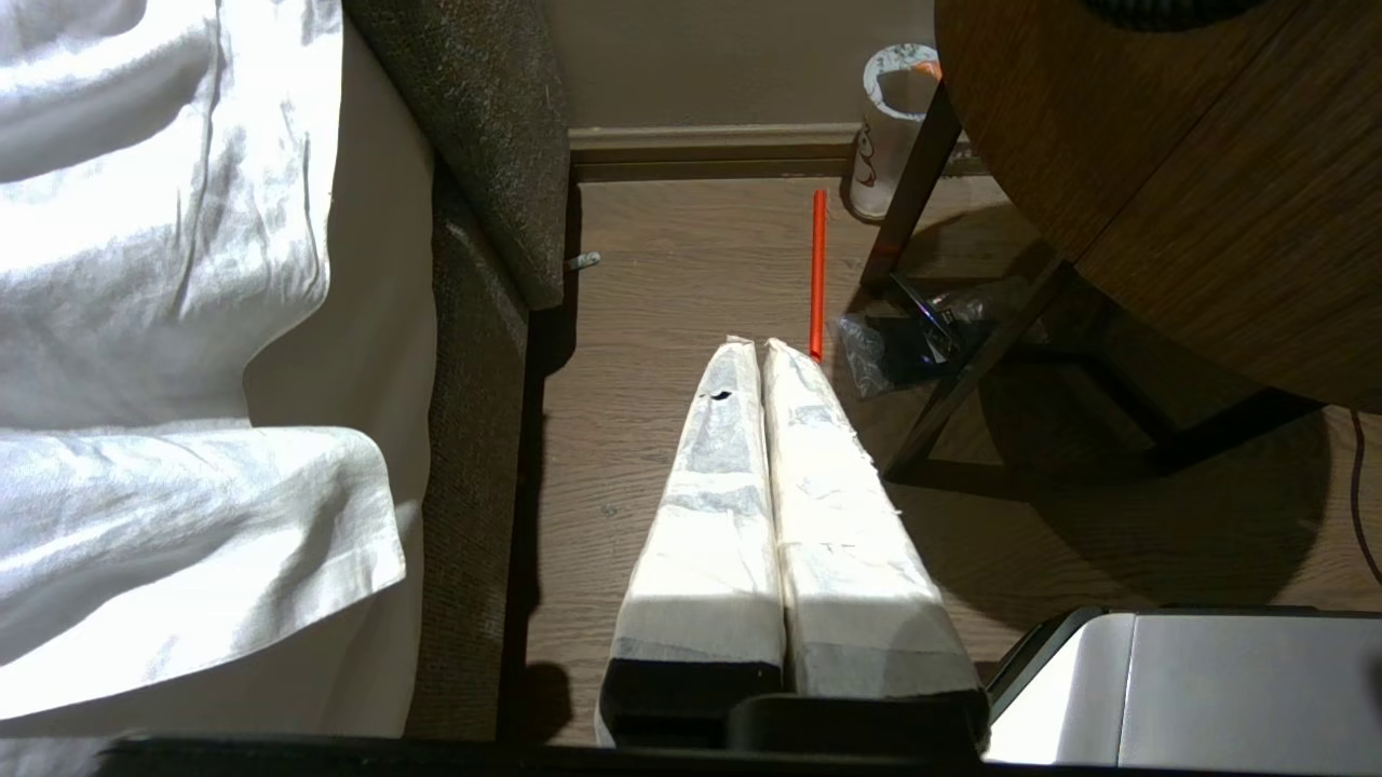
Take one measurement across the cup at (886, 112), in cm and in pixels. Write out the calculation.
Actual size ~ 19.8 cm
Edges: (849, 209), (914, 43)
Size in the image = sqrt((914 - 849)**2 + (209 - 43)**2) = 178 px
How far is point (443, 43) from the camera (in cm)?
46.2
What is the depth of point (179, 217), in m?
0.19
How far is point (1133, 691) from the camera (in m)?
0.41
